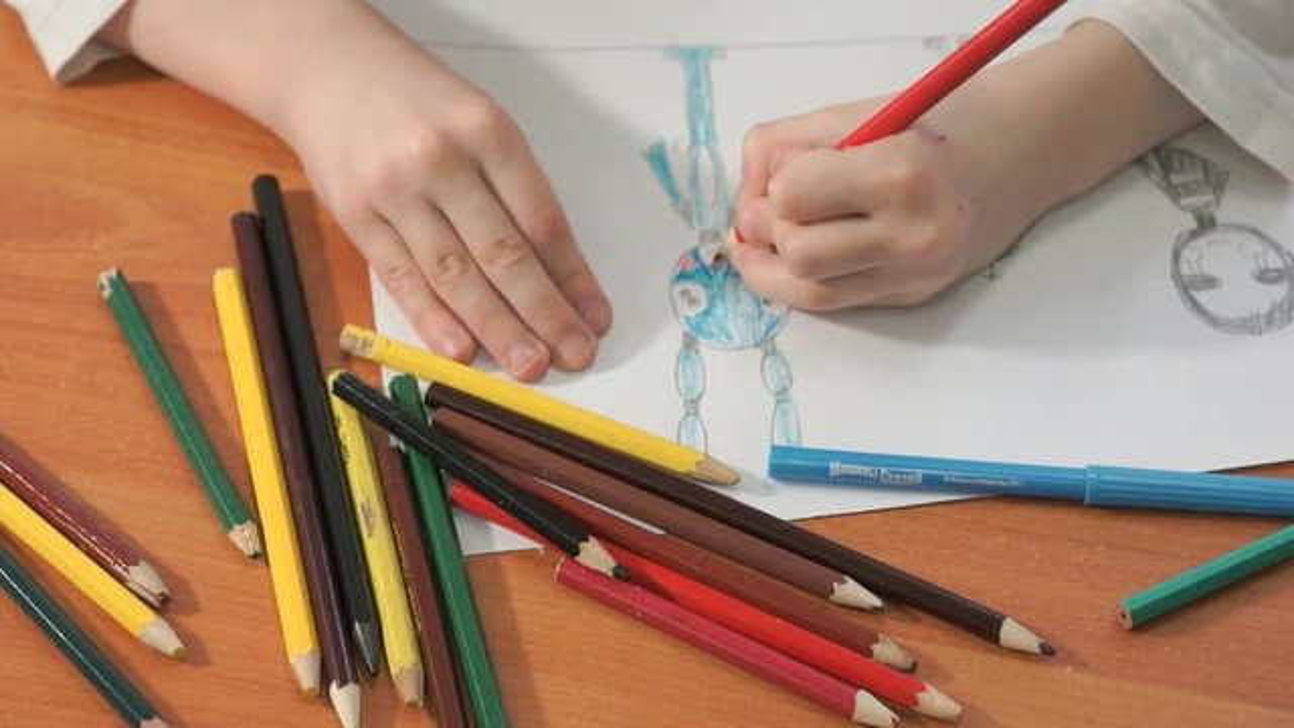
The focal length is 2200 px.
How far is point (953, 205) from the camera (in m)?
0.595
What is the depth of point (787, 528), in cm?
54.8
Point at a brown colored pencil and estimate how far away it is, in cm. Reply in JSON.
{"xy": [755, 522], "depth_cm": 54.9}
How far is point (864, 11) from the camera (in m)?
0.666
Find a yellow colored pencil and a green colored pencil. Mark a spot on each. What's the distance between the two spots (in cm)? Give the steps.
Yellow colored pencil: pixel (269, 480), depth ≈ 55.1 cm
Green colored pencil: pixel (180, 413), depth ≈ 56.6 cm
Gap across the image ≈ 3.0 cm
Depth gap = 56.6 - 55.1 = 1.5 cm
Distance = √(gap across the image² + depth gap²) = √(3.0² + 1.5²) = 3.4 cm
